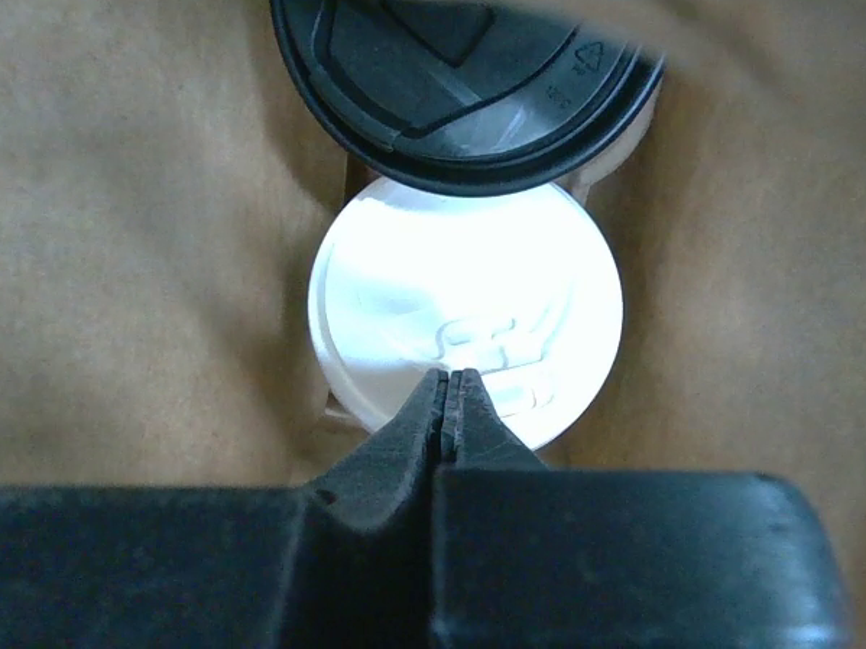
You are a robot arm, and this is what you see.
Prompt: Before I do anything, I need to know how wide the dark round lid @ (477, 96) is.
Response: 4.3cm

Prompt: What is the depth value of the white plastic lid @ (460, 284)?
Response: 17.5cm

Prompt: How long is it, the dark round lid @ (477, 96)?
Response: 8.1cm

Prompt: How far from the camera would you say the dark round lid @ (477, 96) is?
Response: 14.7cm

